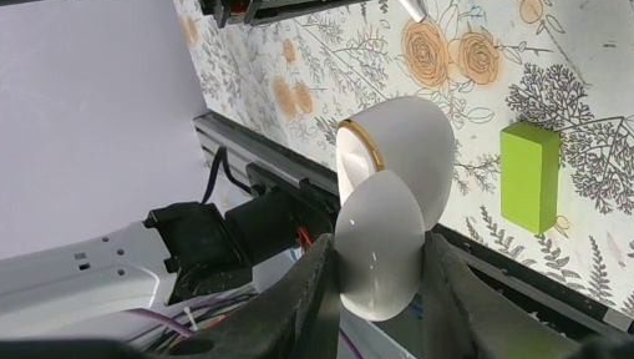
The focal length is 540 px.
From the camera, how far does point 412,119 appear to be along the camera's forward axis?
14.3 cm

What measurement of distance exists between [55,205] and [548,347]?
795 millimetres

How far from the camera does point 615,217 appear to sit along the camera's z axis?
0.723 ft

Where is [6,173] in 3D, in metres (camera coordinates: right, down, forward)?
(-0.388, -0.007, 0.729)

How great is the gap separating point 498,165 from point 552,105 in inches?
2.10

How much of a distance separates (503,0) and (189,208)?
1.199ft

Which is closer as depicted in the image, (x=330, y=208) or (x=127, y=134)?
(x=330, y=208)

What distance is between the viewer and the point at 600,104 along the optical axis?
206 mm

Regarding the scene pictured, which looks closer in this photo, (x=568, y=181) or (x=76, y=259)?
(x=568, y=181)

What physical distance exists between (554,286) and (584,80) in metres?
0.12

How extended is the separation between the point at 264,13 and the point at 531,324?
228 millimetres

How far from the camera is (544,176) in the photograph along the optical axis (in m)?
0.24

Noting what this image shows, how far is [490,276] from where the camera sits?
0.31 m

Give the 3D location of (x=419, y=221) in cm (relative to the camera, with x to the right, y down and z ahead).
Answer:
(2.5, 1.0, 12.7)

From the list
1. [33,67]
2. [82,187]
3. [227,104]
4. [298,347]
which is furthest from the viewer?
[82,187]

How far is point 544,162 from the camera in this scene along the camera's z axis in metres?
0.23

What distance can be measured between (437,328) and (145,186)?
0.77 meters

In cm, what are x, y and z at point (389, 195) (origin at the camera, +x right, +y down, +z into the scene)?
(1.7, 0.4, 12.6)

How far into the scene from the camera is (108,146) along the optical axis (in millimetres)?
780

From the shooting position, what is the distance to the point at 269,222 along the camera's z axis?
0.54 meters

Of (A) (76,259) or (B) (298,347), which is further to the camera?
(A) (76,259)

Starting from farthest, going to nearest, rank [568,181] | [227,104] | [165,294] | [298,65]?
[227,104], [165,294], [298,65], [568,181]

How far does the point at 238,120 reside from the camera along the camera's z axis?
0.63 metres
